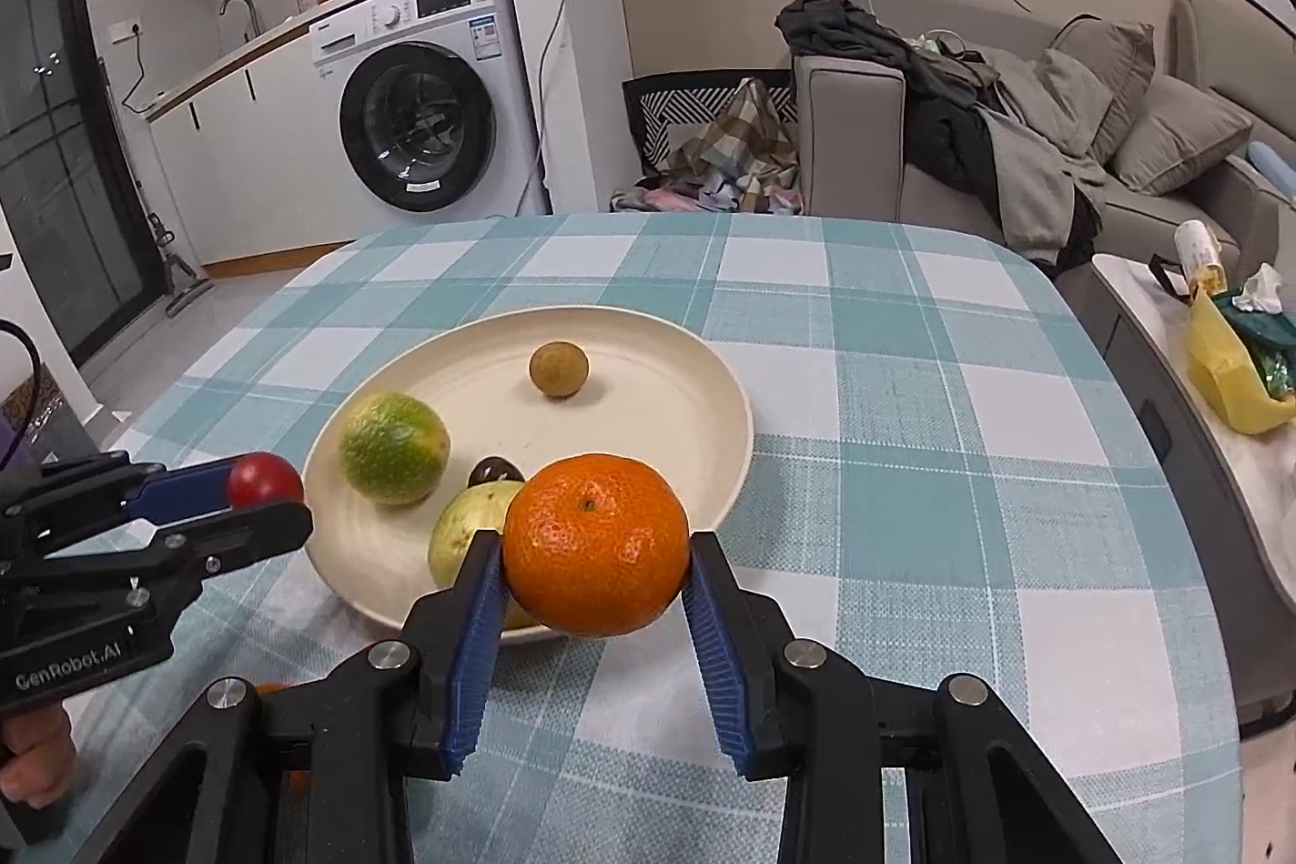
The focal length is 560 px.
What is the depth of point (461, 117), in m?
1.338
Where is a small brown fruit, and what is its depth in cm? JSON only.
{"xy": [560, 369], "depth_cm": 26.6}
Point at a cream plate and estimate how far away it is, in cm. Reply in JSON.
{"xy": [661, 401], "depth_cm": 26.4}
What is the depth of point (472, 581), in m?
0.100
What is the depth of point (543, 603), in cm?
10.7
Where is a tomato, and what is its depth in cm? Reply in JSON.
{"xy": [261, 475], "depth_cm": 16.2}
